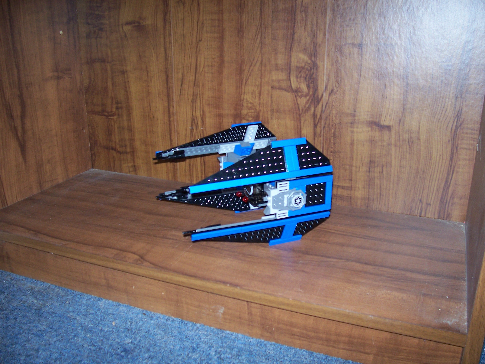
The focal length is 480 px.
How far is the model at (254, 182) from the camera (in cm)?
66.3
